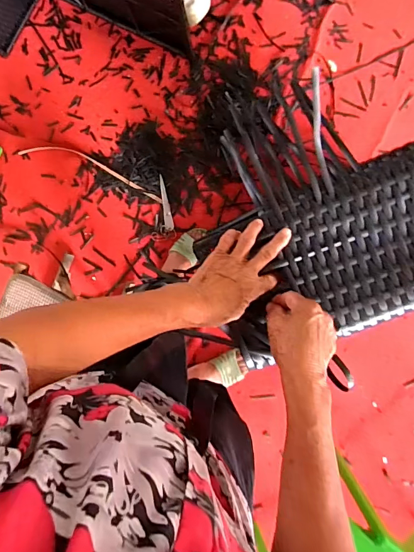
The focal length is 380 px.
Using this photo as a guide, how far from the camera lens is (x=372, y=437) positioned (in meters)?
1.232

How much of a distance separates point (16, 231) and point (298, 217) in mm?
1061

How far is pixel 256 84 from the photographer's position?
114.5cm

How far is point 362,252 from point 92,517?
0.424 meters

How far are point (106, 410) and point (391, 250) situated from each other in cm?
39.6

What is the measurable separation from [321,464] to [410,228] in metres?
0.295

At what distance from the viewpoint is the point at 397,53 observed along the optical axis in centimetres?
110.3

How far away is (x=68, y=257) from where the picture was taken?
1.225m

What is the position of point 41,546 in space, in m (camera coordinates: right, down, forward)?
(-0.078, 0.121, 0.192)

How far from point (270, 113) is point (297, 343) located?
919 mm

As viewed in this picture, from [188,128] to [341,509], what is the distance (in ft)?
3.402

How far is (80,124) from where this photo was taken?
1.195 metres

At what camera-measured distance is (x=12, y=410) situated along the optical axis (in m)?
0.273

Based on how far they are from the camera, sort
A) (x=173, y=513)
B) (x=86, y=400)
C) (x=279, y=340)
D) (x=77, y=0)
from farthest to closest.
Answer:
(x=77, y=0), (x=279, y=340), (x=86, y=400), (x=173, y=513)

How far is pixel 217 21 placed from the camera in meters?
1.134

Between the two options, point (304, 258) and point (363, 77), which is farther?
point (363, 77)

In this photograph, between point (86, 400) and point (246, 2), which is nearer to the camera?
point (86, 400)

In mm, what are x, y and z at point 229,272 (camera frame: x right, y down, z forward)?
(25, -10, 482)

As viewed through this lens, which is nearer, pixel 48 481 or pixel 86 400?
pixel 48 481

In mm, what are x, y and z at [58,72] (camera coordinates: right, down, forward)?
(-517, -711, 1181)

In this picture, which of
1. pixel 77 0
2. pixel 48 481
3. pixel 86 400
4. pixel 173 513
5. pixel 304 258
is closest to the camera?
pixel 48 481

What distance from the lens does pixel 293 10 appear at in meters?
1.120

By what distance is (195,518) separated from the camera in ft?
0.879
